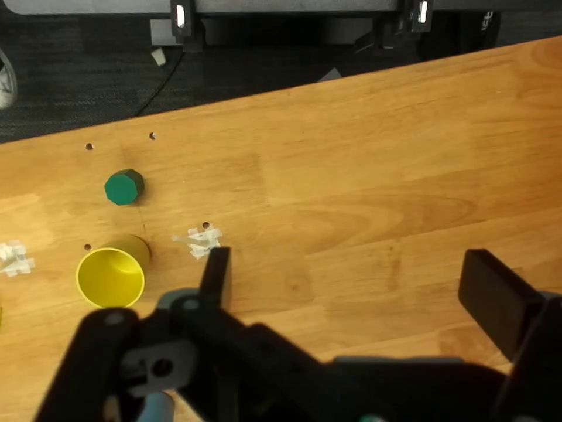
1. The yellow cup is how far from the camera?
Approximately 550 mm
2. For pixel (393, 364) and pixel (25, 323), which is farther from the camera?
Pixel (25, 323)
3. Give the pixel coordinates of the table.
(414, 147)
